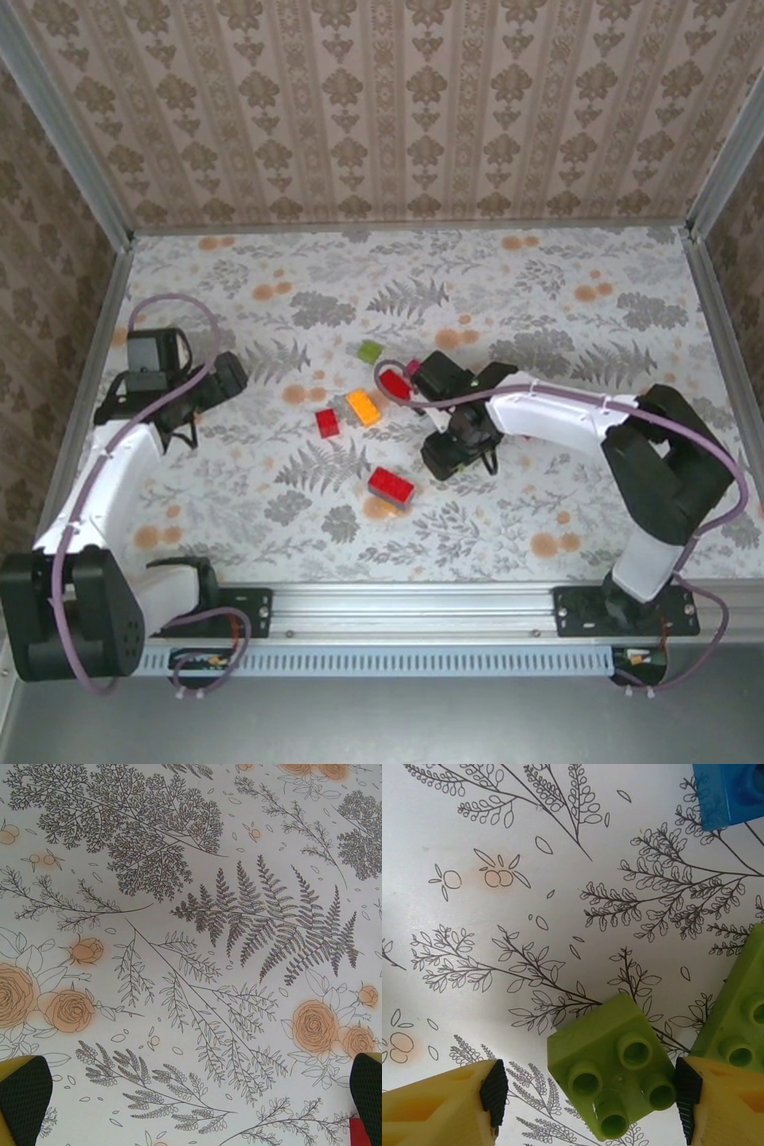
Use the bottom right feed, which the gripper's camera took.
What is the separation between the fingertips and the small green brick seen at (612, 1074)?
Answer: 0.007 m
